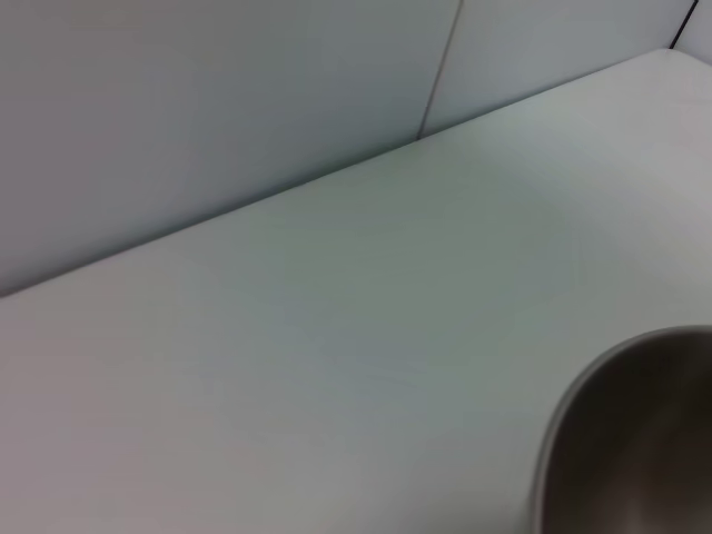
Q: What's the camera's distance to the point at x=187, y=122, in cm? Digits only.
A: 34.0
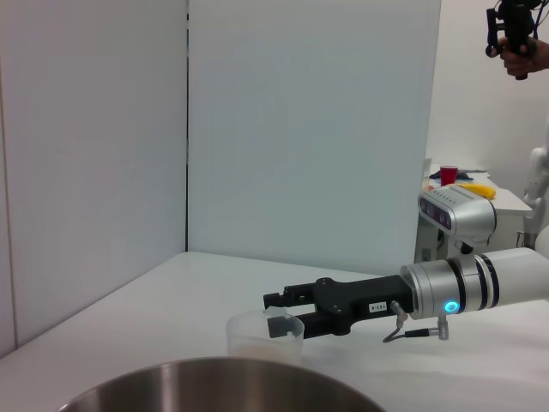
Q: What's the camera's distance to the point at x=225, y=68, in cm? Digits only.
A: 88.6
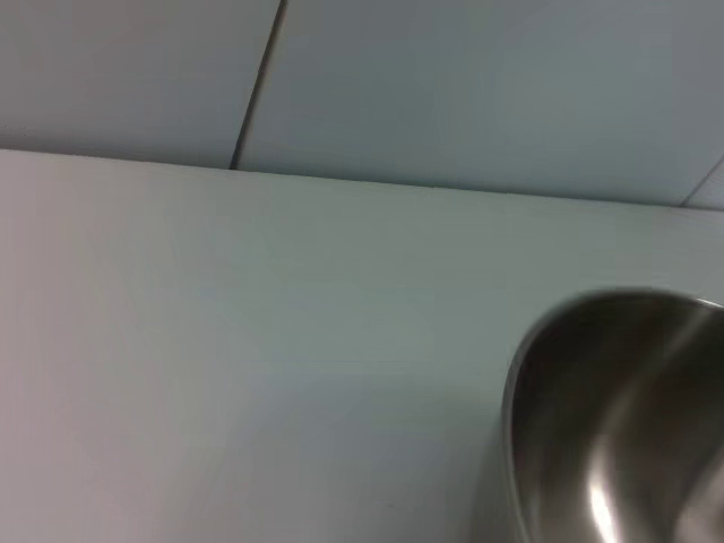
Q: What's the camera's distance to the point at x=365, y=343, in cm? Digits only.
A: 32.8
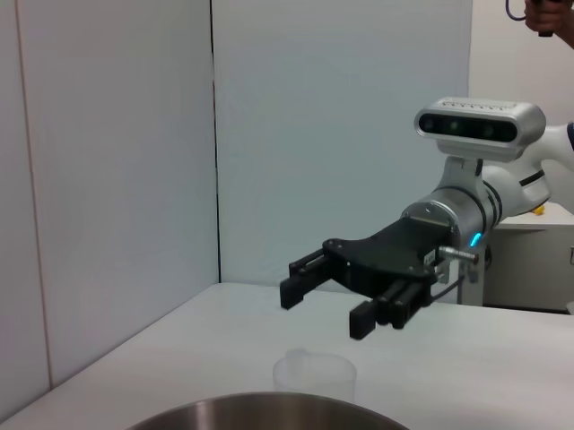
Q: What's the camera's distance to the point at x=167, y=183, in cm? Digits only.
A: 79.8
